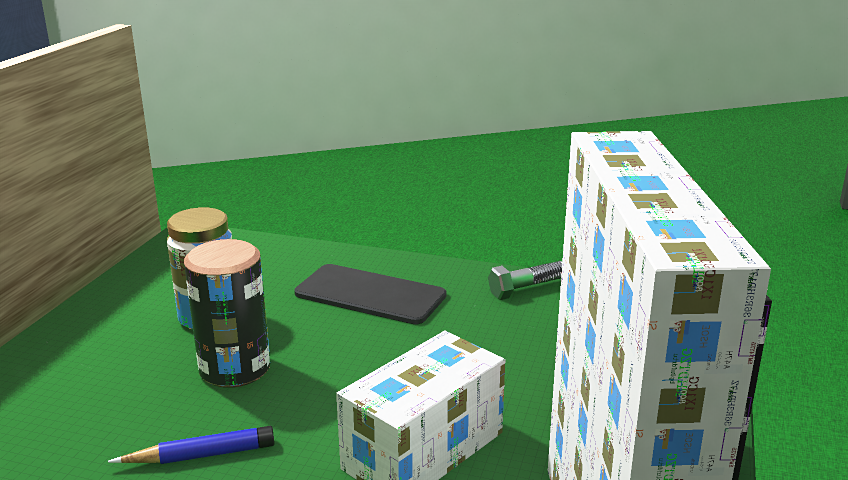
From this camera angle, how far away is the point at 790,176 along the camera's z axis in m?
3.026

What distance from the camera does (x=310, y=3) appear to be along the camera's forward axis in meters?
3.052

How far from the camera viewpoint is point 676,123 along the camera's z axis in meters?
3.571

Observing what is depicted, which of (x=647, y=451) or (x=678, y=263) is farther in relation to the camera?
(x=647, y=451)

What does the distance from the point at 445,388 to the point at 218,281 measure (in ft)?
0.726

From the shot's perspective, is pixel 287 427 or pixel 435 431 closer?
pixel 435 431

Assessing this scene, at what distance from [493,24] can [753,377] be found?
110.28 inches

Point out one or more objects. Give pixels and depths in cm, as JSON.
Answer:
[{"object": "phone", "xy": [371, 293], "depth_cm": 93.9}, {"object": "can", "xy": [228, 312], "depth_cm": 75.9}]

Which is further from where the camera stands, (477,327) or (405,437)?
(477,327)

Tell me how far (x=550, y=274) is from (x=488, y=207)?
1.839m

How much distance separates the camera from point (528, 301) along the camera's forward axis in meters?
0.939

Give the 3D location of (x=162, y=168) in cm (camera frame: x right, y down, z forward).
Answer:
(-93.2, -25.5, 312.1)

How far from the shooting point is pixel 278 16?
3038 mm

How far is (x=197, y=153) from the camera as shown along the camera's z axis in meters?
3.150

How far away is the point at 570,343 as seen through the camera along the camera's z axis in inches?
23.25

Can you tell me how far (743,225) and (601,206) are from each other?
7.646ft

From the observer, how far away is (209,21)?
117.19 inches

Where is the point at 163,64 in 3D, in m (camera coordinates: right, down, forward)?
(-0.890, -0.599, 2.990)
